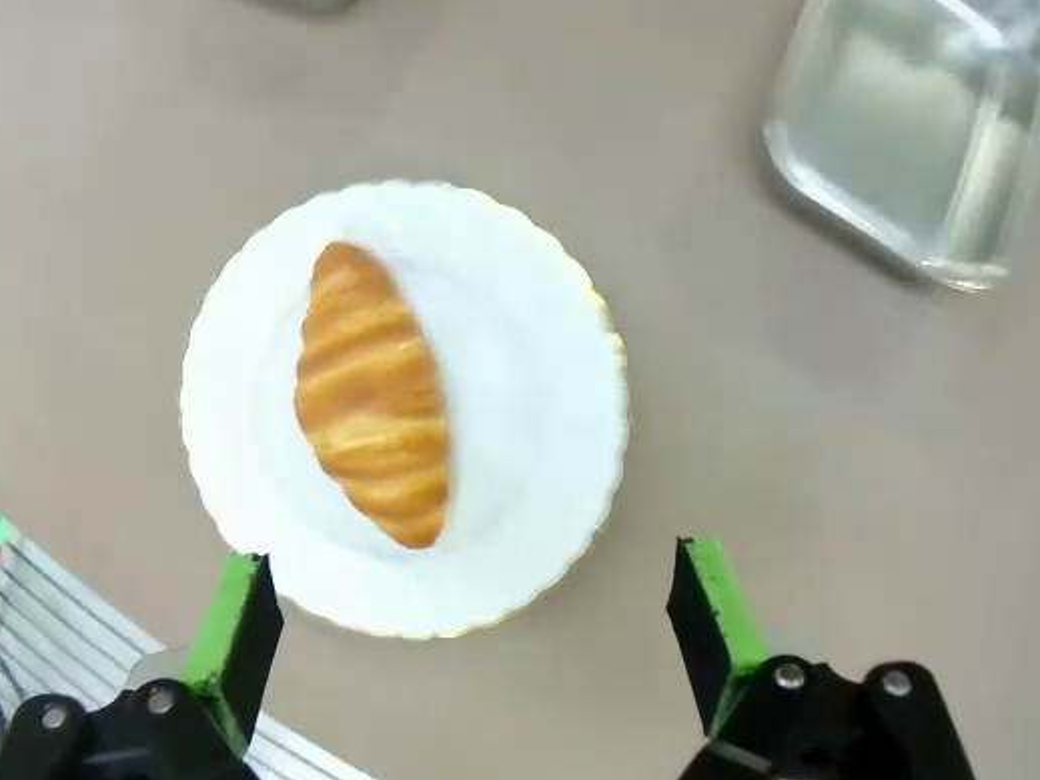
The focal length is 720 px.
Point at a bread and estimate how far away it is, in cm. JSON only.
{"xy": [369, 390], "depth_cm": 30.7}
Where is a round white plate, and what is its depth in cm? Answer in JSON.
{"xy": [511, 317], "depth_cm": 33.3}
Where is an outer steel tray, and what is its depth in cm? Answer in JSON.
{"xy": [912, 117], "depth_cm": 29.7}
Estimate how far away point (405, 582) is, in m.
0.348
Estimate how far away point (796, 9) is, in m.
0.307
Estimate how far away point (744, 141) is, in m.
0.317
